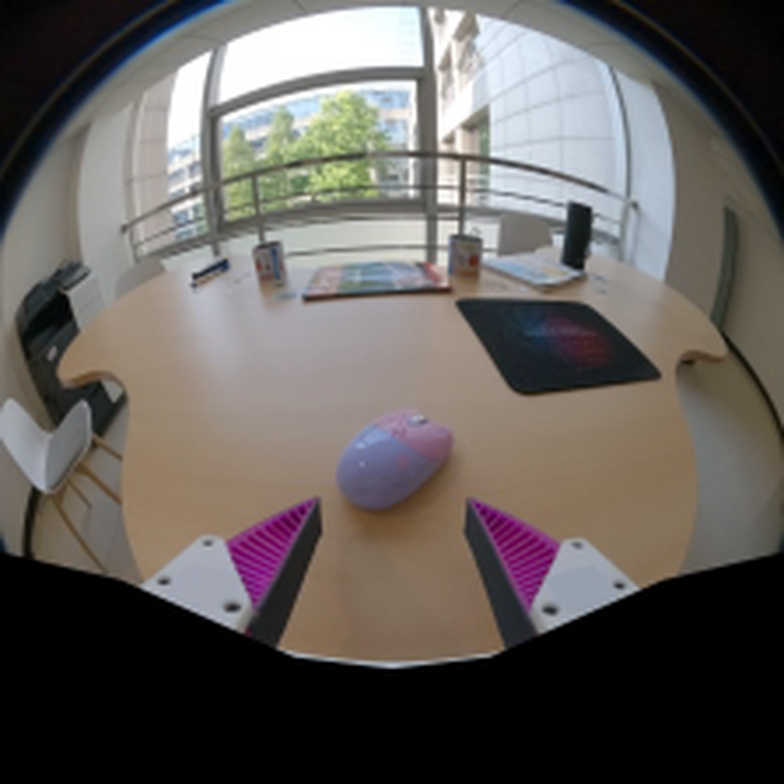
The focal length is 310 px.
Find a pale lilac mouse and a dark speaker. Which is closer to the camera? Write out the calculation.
Pale lilac mouse: pixel (397, 453), depth ~ 21.2 cm
Dark speaker: pixel (579, 215), depth ~ 63.3 cm
Comparison: 21.2 < 63.3
Answer: pale lilac mouse
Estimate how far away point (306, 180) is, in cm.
154.6
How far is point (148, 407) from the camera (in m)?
0.303
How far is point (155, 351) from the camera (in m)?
0.419
